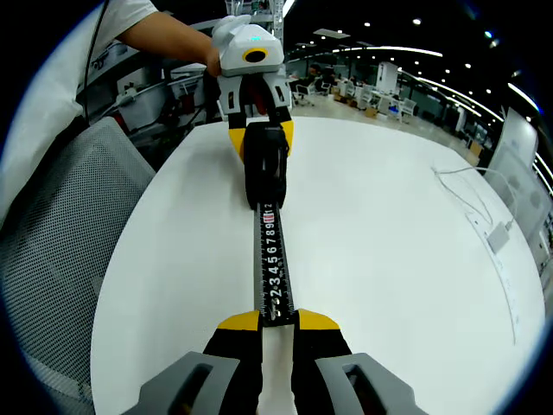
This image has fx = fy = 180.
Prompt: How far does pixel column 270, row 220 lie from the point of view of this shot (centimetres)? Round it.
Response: About 18 centimetres from the camera.

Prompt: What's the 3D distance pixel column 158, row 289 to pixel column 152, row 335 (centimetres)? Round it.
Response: About 4 centimetres apart.

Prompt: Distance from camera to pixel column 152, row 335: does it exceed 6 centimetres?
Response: yep

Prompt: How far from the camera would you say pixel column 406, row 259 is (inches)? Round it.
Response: I'd estimate 6 inches.

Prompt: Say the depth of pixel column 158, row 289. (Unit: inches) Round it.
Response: I'd estimate 5 inches.

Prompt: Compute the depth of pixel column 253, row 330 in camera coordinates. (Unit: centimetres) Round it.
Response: It's about 8 centimetres away.

